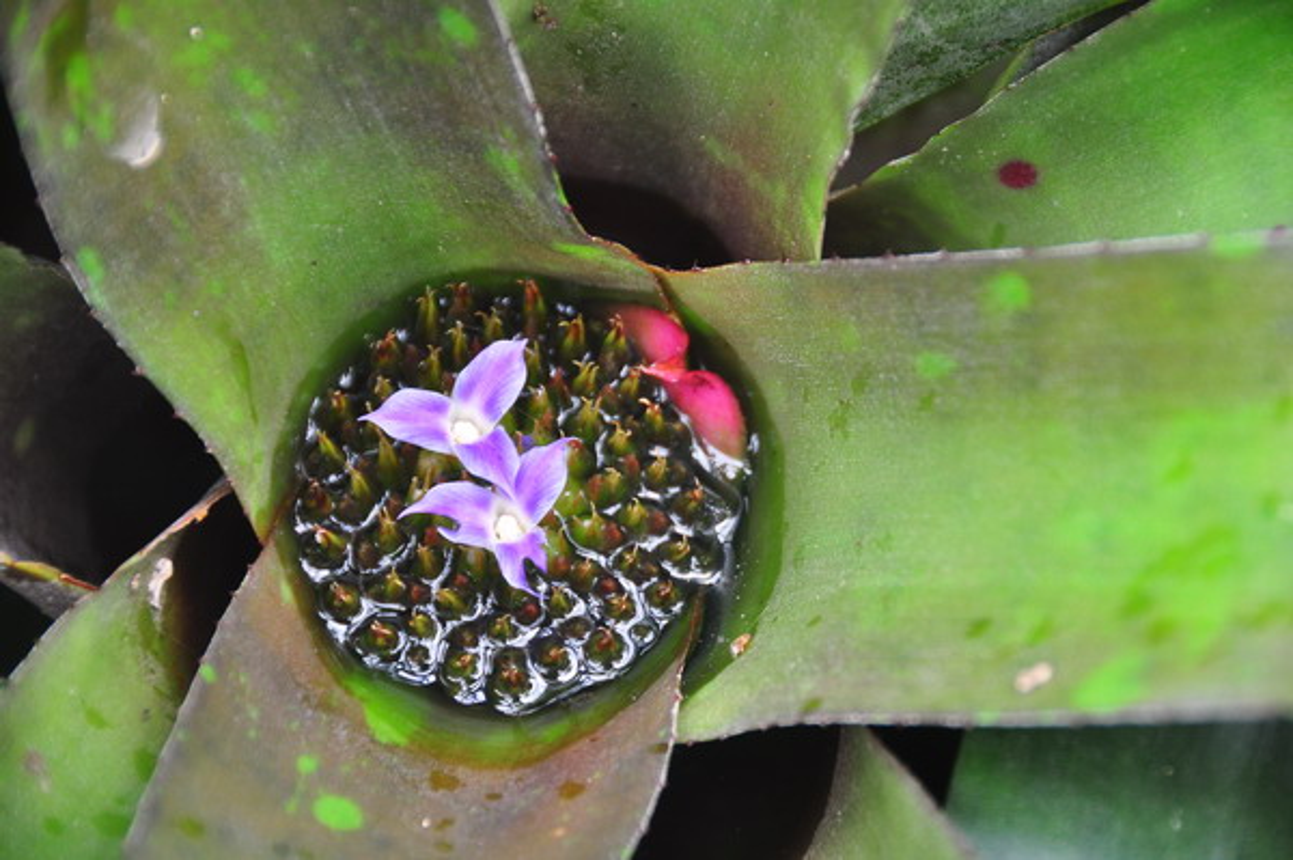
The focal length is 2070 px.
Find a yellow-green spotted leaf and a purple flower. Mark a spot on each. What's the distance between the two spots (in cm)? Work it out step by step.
Yellow-green spotted leaf: pixel (1009, 486), depth ~ 24.4 cm
Purple flower: pixel (464, 412), depth ~ 26.9 cm
Offset across the image ~ 6.7 cm
Depth offset = 26.9 - 24.4 = 2.5 cm
Distance = sqrt(offset across the image**2 + depth offset**2) = sqrt(6.7**2 + 2.5**2) = 7.2 cm
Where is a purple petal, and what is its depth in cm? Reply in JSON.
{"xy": [414, 419], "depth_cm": 26.8}
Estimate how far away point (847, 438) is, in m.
0.263
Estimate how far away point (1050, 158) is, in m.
0.284
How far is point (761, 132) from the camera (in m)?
0.277
